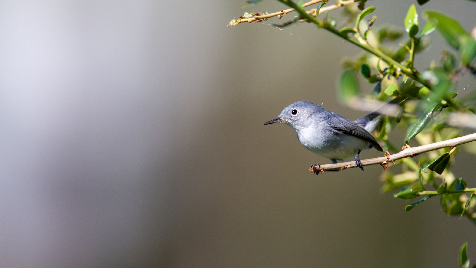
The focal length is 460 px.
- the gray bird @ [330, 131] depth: 27.6 cm
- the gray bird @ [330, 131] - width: 3.8 cm
